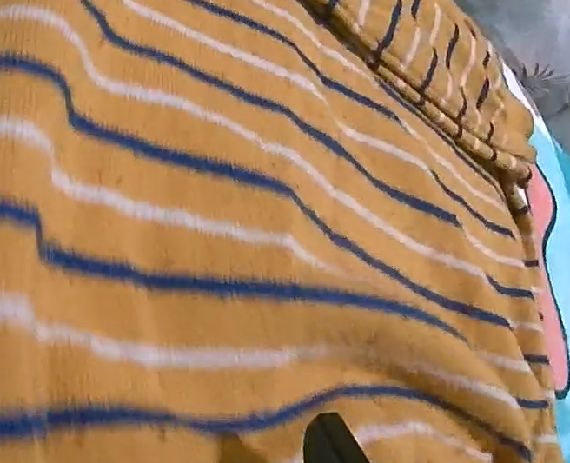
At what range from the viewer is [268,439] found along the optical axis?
14.1cm

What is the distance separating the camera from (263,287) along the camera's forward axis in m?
0.16

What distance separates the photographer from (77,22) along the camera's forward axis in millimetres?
142

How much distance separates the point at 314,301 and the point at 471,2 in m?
0.48

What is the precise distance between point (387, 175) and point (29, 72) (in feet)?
0.55

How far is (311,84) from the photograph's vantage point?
0.22 meters

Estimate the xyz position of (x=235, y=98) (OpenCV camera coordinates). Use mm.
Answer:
(-16, -47, 184)

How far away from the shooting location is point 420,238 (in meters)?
0.25

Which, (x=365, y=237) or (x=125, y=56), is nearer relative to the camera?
(x=125, y=56)

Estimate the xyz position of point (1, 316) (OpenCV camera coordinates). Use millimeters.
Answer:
(-53, 16, 89)

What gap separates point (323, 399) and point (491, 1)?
503 mm

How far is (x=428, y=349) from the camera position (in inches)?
7.77

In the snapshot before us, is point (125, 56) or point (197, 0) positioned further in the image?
point (197, 0)

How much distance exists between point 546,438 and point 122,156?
27.9cm

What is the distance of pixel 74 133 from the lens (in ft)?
0.43

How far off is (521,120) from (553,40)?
218mm

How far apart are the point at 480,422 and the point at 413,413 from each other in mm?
54

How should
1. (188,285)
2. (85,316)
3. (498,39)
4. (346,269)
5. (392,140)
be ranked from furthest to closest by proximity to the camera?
(498,39) → (392,140) → (346,269) → (188,285) → (85,316)

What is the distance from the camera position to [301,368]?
160 millimetres

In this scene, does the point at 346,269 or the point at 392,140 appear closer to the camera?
the point at 346,269

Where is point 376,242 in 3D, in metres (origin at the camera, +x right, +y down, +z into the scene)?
(0.038, 0.004, 0.221)

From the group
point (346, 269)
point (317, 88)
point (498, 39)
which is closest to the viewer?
point (346, 269)

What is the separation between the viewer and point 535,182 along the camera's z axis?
501 millimetres
